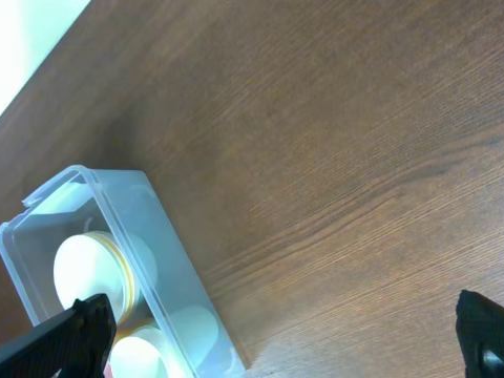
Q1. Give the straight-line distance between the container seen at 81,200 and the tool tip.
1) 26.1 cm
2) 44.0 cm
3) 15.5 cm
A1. 2)

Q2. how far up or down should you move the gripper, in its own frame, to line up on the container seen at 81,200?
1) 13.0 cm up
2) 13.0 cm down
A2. 2)

